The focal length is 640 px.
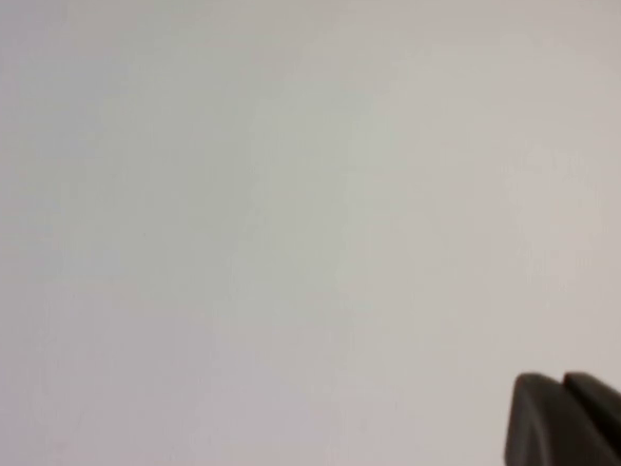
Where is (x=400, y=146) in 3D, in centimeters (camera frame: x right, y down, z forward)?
(5.9, -5.7, 42.1)

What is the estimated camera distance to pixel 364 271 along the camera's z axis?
418 mm

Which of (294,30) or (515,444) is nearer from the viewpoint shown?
(515,444)

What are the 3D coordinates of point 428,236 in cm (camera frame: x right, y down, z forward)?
(7.7, 0.2, 41.8)

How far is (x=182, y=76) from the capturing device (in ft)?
1.385

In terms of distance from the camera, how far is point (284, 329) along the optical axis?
0.417m

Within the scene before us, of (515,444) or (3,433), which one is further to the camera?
(3,433)

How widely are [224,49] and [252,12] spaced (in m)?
0.031

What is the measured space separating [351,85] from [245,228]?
0.385 feet

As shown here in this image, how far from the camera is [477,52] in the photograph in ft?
1.388

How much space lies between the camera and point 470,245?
0.418 m

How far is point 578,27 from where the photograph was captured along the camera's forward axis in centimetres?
42.3

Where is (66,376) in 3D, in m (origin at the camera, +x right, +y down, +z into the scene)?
(-0.159, 0.094, 0.416)

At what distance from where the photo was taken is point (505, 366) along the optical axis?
0.415 metres

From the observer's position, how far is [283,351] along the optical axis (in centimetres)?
41.6

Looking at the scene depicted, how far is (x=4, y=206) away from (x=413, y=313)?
278mm

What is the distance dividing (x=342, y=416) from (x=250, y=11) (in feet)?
0.899

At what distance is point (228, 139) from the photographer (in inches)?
16.54

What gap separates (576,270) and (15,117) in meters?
0.379

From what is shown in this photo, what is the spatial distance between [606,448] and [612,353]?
1.193 feet
